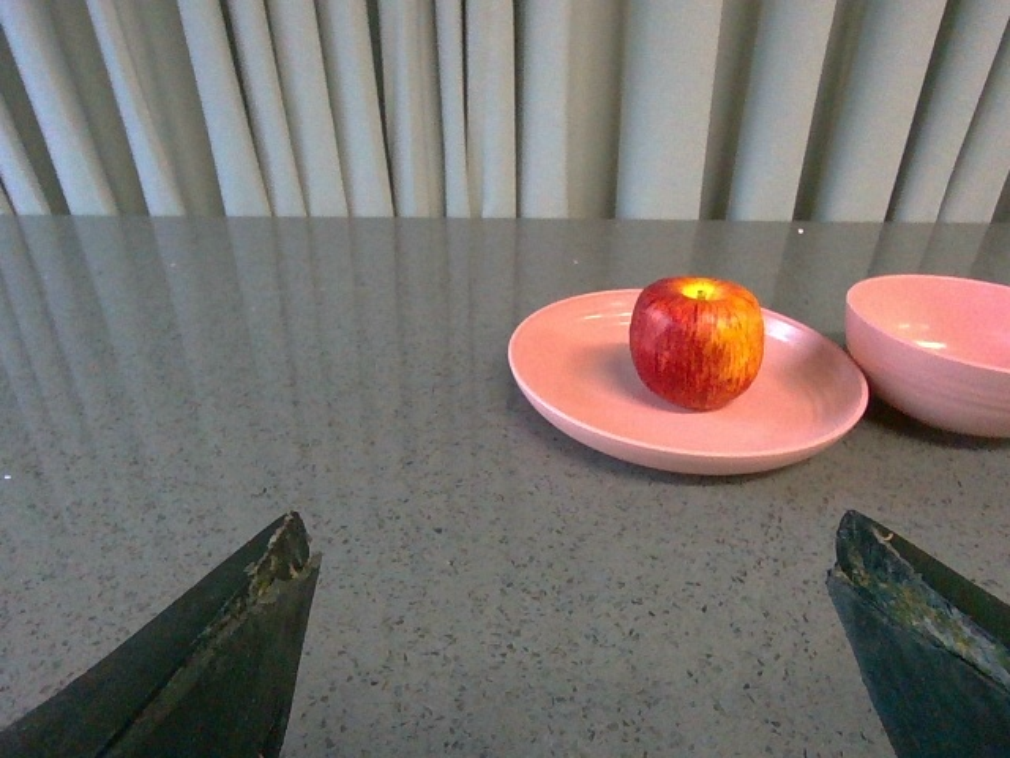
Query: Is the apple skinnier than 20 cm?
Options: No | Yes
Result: Yes
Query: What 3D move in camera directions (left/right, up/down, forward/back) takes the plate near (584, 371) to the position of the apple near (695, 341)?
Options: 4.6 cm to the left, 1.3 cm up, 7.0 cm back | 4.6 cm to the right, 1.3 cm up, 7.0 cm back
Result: 4.6 cm to the right, 1.3 cm up, 7.0 cm back
